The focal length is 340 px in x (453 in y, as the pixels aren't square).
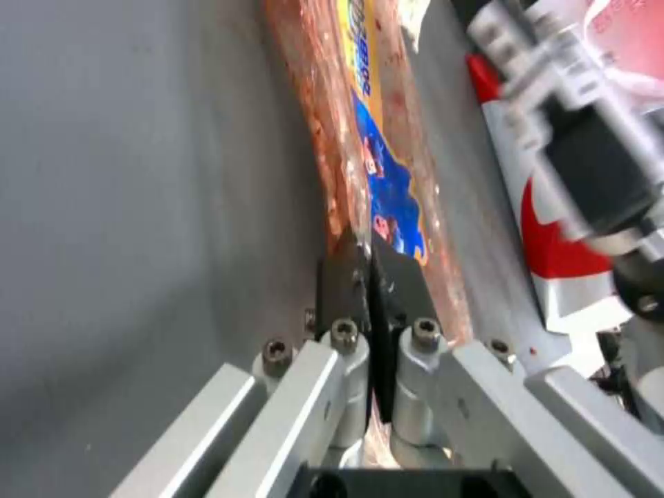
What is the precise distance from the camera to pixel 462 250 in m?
0.264

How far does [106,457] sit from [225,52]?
12.4 centimetres

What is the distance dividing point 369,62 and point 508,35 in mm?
56

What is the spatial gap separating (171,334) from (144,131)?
0.053 metres

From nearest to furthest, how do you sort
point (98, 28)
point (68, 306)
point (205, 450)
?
point (205, 450)
point (68, 306)
point (98, 28)

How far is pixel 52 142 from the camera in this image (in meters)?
0.094

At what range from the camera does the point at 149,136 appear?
0.377 ft

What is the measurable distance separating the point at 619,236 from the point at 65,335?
7.65 inches

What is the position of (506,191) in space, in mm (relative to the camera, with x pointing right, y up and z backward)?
(204, 52, -391)

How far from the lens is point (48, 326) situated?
0.084 m

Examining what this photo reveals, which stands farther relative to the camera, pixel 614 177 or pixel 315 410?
pixel 614 177

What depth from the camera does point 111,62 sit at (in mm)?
112

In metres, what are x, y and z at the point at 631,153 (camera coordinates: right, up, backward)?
(0.104, 0.025, -0.116)

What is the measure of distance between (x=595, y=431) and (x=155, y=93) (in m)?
0.146

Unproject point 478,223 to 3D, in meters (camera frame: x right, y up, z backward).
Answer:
(0.132, 0.019, -0.302)

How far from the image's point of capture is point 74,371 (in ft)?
0.278

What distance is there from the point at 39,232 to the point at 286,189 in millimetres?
89

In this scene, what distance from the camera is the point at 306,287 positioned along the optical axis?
5.77 inches

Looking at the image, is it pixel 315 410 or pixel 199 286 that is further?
pixel 199 286

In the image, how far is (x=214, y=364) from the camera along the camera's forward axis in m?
0.110

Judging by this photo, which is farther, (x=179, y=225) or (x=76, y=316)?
(x=179, y=225)

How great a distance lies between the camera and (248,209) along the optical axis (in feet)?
0.448

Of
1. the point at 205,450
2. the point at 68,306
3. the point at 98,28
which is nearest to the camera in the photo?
the point at 205,450
